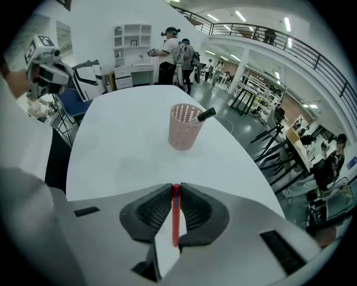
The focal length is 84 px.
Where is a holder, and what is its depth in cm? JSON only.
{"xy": [184, 127], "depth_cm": 19.2}
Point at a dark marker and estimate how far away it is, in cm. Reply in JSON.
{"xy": [206, 114], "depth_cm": 17.6}
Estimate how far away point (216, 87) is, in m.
3.713
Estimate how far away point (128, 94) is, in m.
0.451
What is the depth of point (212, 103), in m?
2.290
